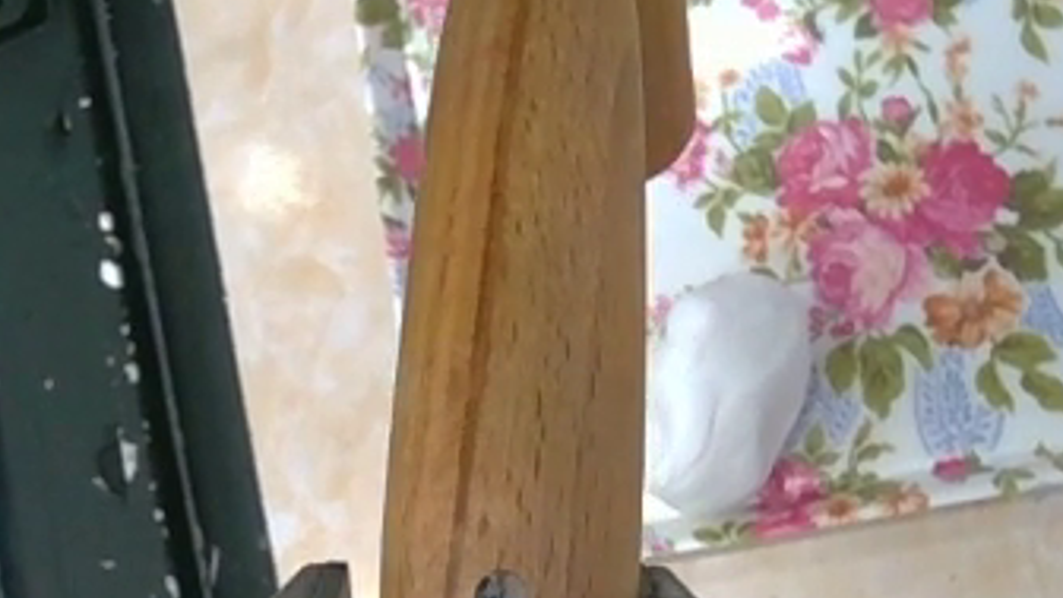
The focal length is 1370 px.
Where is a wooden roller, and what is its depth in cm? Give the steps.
Location: (514, 428)
Edges: (405, 308), (639, 319)
Size in pixels = √((639 - 405)² + (319 - 308)²) = 234 px
Actual size ≈ 2.3 cm
Depth = focal length · actual size / size in pixels = 1370 · 2.3 / 234 = 13.5 cm
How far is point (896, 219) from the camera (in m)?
0.376
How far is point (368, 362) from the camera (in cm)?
42.6
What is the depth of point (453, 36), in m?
0.154
